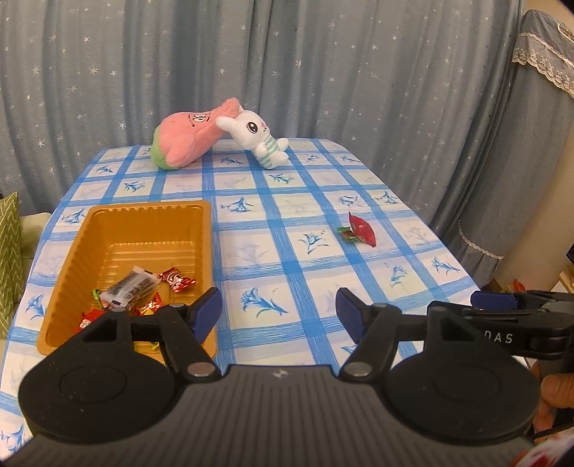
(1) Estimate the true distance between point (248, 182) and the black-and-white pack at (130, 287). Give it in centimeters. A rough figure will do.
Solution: about 37 centimeters
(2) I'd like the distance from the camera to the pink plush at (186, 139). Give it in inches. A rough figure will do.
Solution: about 22 inches
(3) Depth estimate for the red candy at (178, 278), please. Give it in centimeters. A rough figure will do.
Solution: about 34 centimeters
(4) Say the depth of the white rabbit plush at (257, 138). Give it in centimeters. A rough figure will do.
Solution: about 59 centimeters
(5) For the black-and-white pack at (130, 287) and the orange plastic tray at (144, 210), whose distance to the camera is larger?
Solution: the orange plastic tray
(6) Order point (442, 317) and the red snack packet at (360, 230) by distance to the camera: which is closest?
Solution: point (442, 317)
